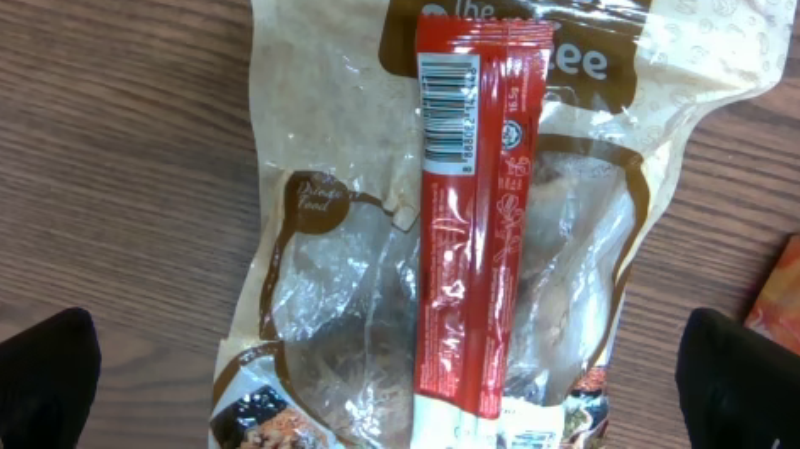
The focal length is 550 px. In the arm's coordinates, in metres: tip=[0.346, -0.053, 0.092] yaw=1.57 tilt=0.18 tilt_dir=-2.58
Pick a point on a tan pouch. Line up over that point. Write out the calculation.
Tan pouch: pixel (344, 43)
Where the gripper would land: (398, 188)
Offset right in the picture ≈ -0.017 m
Offset up in the picture ≈ 0.042 m
Picture right, in the arm's axes = (cos(yaw), sin(yaw)) = (cos(1.57), sin(1.57)) = (0.001, 1.000)
Picture up, in the arm's axes = (-sin(yaw), cos(yaw)) = (-1.000, 0.001)
Move = offset right * picture right + offset up * picture up = -0.017 * (0.001, 1.000) + 0.042 * (-1.000, 0.001) = (-0.042, -0.017) m
Goal = tip + move = (0.346, -0.053) + (-0.042, -0.017) = (0.304, -0.070) m
Length of the move = sqrt((-0.042)^2 + (-0.017)^2) = 0.045 m
Lined up before the move (within 0.02 m)? 0.045 >= 0.02, so no
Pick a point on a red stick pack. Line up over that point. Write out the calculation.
Red stick pack: pixel (470, 229)
Where the gripper would land: (398, 188)
Offset right in the picture ≈ 0.021 m
Offset up in the picture ≈ -0.007 m
Picture right, in the arm's axes = (cos(yaw), sin(yaw)) = (cos(1.57), sin(1.57)) = (0.001, 1.000)
Picture up, in the arm's axes = (-sin(yaw), cos(yaw)) = (-1.000, 0.001)
Move = offset right * picture right + offset up * picture up = 0.021 * (0.001, 1.000) + (-0.007) * (-1.000, 0.001) = (0.007, 0.021) m
Goal = tip + move = (0.346, -0.053) + (0.007, 0.021) = (0.353, -0.032) m
Length of the move = sqrt(0.007^2 + 0.021^2) = 0.022 m
Lined up before the move (within 0.02 m)? 0.022 >= 0.02, so no
